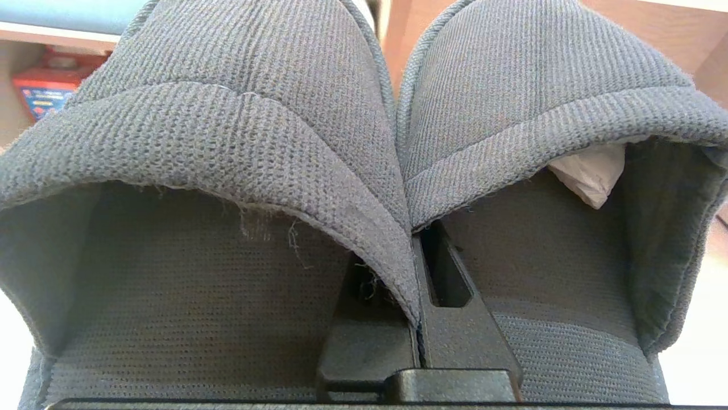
How far off is point x=48, y=86 from whoever took this picture? Give it in centimetres.
80.8

